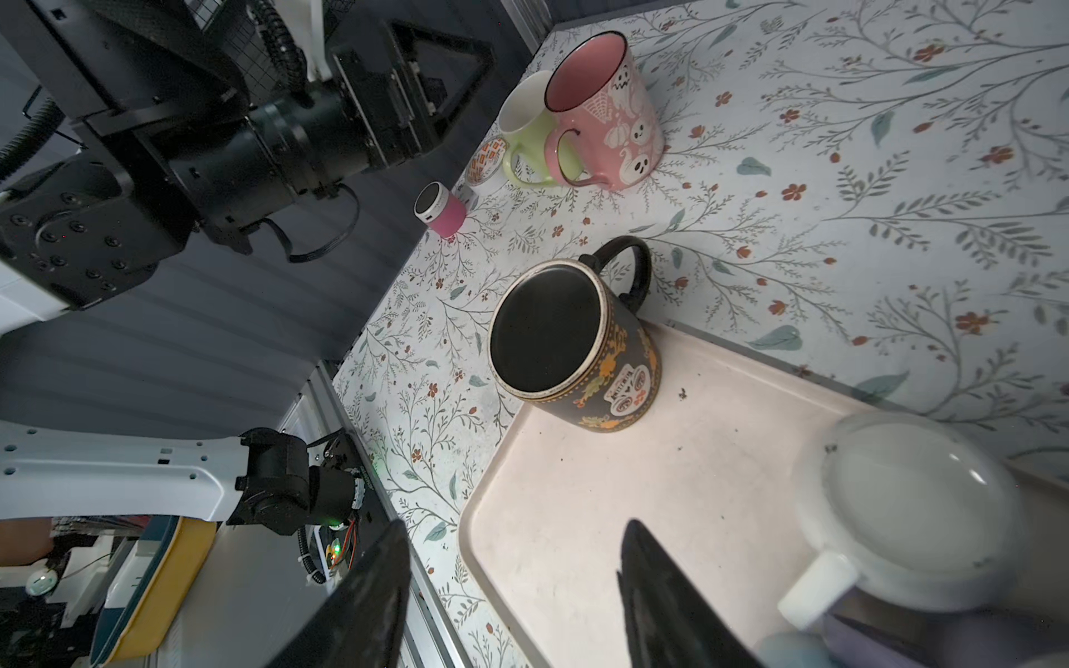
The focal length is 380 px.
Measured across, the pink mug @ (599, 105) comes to 102 millimetres.
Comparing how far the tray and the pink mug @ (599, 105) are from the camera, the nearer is the tray.
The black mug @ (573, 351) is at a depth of 246 millimetres.
